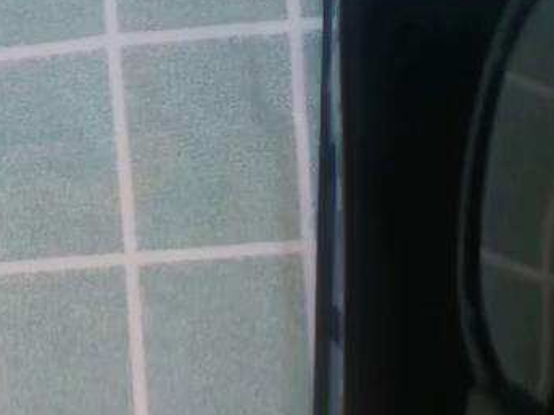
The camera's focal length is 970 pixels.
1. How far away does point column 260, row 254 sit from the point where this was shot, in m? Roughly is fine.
0.21 metres
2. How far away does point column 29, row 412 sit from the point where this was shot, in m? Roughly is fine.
0.20 metres
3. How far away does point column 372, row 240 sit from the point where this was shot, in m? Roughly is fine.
0.18 metres
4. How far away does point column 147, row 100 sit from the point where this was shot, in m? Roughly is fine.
0.21 metres
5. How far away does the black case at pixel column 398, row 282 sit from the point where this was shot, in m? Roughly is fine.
0.18 metres
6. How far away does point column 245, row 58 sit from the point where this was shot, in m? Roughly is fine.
0.21 metres
